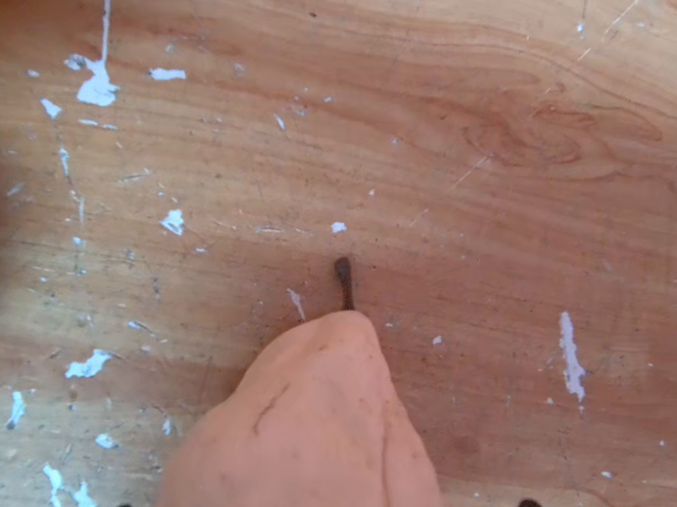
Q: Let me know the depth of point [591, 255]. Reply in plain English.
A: The distance between the camera and point [591, 255] comes out to 16.4 cm.
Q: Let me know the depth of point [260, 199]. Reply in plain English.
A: The distance between the camera and point [260, 199] comes out to 14.1 cm.
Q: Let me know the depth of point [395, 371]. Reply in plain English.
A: The distance between the camera and point [395, 371] comes out to 14.3 cm.
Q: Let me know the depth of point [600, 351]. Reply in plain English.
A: The distance between the camera and point [600, 351] comes out to 16.0 cm.
